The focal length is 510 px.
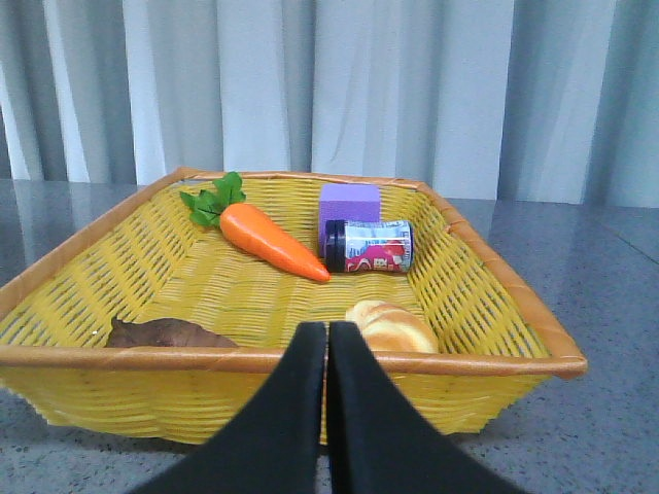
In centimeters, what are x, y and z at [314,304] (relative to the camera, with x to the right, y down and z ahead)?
(-0.9, 5.6, 40.9)

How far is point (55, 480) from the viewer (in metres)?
0.245

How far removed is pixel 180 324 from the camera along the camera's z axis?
30.4cm

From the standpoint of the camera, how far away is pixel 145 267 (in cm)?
40.6

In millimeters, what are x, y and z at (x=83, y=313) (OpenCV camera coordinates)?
(-148, 48, 312)

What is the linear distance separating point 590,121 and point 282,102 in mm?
426

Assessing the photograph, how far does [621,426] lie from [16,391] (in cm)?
31.8

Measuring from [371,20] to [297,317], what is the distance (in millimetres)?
445

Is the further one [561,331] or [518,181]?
[518,181]

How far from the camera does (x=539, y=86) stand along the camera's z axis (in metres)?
0.701

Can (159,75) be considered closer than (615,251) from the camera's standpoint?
No

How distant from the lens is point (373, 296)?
1.379ft

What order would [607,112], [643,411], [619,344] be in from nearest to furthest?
[643,411] < [619,344] < [607,112]

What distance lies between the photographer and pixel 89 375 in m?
0.210

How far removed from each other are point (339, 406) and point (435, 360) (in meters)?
0.138

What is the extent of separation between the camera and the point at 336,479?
91mm

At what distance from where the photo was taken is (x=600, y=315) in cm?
42.6

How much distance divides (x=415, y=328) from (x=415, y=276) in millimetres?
159

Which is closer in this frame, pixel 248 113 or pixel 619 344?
pixel 619 344

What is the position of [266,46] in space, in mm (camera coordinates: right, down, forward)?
(-80, -250, 677)

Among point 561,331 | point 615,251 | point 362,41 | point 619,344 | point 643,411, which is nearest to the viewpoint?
point 561,331

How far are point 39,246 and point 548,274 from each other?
0.510 m

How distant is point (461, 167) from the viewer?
2.426 ft
